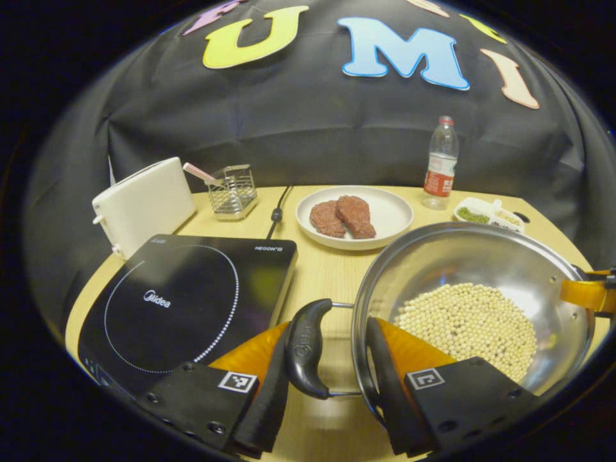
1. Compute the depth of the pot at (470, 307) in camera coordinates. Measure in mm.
167 mm.
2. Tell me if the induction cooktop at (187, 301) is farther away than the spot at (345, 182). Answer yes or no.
no
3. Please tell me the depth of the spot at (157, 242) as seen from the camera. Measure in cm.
28 cm or so.
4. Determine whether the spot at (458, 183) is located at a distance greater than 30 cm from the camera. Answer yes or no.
yes
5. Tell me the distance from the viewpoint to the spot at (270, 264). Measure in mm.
Approximately 225 mm.
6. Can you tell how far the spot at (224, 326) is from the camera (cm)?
The depth is 15 cm.
